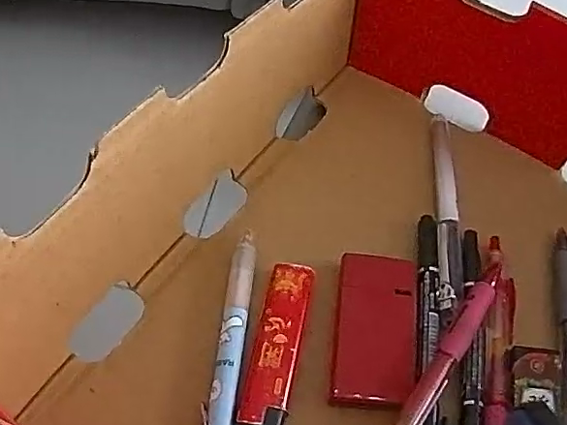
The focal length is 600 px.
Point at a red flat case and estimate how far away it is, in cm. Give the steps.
Position in the image: (373, 329)
Edge pixels: (334, 328), (415, 336)
Apparent size = sqrt((415 - 334)^2 + (336 - 328)^2) = 81 px
Physical size: about 3.4 cm
Depth = focal length * physical size / apparent size = 600 * 3.4 / 81 = 25.2 cm
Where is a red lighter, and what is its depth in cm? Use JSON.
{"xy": [276, 353], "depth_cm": 23.2}
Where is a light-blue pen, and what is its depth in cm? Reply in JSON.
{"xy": [218, 387], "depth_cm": 22.4}
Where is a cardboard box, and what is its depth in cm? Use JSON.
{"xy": [168, 198], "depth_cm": 24.7}
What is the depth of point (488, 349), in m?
0.238
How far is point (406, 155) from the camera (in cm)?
30.5
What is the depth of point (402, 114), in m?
0.323
